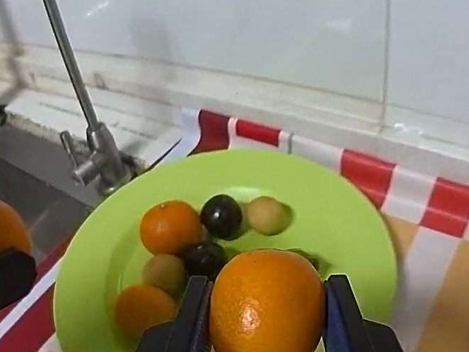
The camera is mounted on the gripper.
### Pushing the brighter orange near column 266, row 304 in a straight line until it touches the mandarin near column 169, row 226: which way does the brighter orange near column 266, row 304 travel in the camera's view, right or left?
left

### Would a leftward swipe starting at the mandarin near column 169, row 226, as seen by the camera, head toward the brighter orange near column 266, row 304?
no

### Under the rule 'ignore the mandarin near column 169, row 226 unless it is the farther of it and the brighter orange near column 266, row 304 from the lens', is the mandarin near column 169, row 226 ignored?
no

